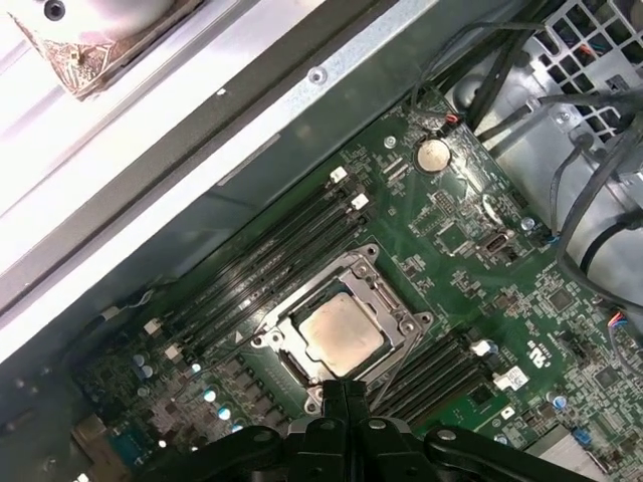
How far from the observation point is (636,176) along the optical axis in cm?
16.9

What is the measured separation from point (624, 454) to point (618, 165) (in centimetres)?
19.5

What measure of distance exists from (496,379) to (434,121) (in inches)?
6.38

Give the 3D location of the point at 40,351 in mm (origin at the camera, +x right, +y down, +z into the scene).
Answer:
(-131, 50, 186)

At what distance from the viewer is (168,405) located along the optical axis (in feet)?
0.859

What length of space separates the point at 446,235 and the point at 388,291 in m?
0.052

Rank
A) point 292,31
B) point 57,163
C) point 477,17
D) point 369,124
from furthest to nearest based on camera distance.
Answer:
point 57,163 > point 369,124 > point 477,17 > point 292,31

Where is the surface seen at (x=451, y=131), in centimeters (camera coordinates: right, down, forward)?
(8.3, -7.2, 24.8)

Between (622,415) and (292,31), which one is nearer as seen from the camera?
(292,31)

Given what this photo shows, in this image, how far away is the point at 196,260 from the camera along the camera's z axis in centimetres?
25.3

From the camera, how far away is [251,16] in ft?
0.905

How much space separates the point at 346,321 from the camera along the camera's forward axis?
248 millimetres

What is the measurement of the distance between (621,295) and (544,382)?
0.260 ft

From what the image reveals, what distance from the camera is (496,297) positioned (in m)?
0.253

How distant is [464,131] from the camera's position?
0.250 metres

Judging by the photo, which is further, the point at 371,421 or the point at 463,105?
the point at 463,105

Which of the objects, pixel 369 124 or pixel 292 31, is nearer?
pixel 292 31

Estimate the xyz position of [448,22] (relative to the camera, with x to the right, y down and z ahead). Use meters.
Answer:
(0.058, -0.100, 0.178)

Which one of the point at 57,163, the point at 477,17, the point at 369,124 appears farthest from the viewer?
the point at 57,163

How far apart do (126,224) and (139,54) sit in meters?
0.228

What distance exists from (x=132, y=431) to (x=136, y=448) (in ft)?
0.036

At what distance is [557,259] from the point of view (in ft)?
0.774

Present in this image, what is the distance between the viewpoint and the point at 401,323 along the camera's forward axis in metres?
0.249
